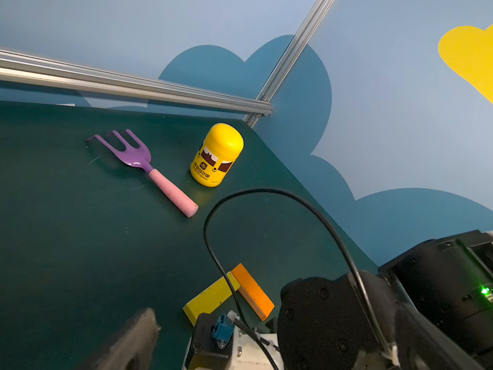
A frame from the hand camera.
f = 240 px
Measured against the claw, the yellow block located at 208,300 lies left.
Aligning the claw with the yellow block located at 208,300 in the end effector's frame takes 3.5 in left and 8.1 in down.
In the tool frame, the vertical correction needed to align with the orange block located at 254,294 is 9.5 in down.
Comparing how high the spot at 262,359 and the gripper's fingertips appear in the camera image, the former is lower.
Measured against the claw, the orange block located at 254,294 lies left.
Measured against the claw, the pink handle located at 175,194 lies left.
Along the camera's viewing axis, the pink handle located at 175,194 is 15.7 in out.
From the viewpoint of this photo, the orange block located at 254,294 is 14.7 in away.
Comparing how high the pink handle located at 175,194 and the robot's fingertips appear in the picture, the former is higher.
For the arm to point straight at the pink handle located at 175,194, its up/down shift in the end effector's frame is 5.0 in down.
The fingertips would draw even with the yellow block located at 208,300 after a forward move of 6.0 in.
